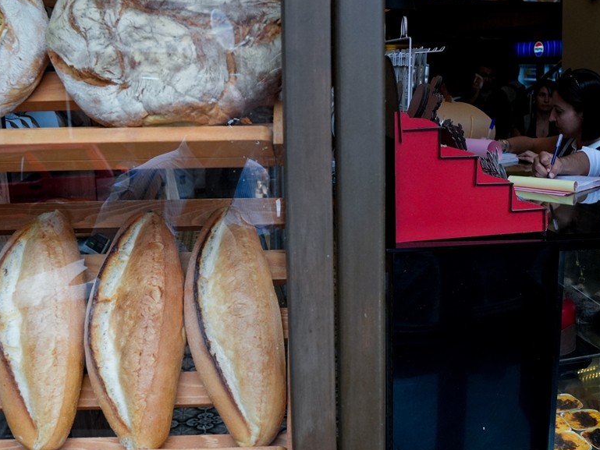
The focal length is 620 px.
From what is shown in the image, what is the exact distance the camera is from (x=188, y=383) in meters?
1.02

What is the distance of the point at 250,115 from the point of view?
88cm

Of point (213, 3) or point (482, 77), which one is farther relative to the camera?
point (482, 77)

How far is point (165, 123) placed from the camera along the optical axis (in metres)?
0.89

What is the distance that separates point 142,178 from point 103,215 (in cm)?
14

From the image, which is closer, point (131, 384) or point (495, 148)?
point (131, 384)

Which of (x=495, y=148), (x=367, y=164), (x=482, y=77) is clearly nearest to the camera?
(x=367, y=164)

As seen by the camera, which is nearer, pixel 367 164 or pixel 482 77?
pixel 367 164

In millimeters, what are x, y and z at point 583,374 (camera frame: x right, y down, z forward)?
(700, 370, 1519)

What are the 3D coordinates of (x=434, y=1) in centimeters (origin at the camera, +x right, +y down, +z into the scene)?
(156, -258, 700)

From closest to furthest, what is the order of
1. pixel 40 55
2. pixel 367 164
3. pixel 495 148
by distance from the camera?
1. pixel 367 164
2. pixel 40 55
3. pixel 495 148

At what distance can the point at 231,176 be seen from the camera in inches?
37.6

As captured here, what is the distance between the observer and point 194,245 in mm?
1057

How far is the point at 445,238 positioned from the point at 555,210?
1.53ft

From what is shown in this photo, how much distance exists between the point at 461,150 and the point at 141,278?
2.32 feet

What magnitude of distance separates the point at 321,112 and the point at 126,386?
529mm

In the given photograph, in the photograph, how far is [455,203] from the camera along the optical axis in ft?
4.36

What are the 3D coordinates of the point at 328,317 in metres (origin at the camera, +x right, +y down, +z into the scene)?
(0.04, 0.12, 0.83)

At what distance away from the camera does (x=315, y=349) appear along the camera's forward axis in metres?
0.83

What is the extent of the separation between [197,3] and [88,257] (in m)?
0.46

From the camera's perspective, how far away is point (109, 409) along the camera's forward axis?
38.7 inches

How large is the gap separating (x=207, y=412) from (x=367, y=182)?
1.54 feet

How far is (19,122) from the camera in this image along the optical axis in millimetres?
941
